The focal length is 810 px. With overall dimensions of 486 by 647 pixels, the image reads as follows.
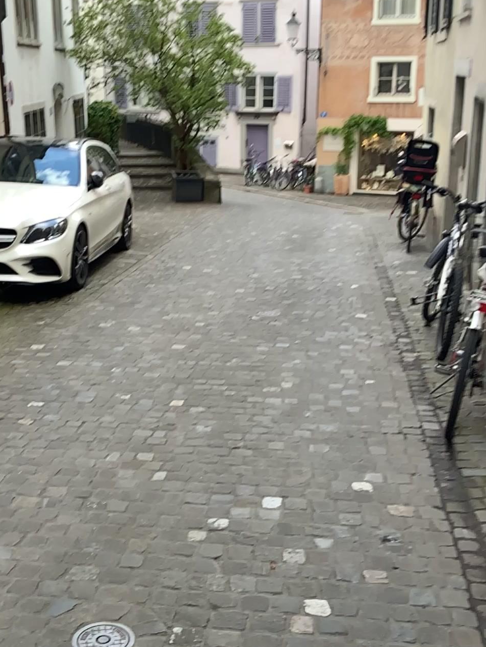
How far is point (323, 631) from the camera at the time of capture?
8.42 feet

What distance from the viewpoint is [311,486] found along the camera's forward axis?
359cm

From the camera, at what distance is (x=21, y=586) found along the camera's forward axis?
2757mm

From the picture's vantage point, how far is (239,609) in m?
2.68

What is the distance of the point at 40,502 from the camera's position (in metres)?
3.37

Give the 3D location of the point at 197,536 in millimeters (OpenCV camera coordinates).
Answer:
(-176, 814, 3138)

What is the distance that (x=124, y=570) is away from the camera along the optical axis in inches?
113

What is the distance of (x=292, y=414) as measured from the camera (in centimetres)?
447

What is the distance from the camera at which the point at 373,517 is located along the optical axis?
3.31 meters

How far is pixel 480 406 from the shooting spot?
4.43 m
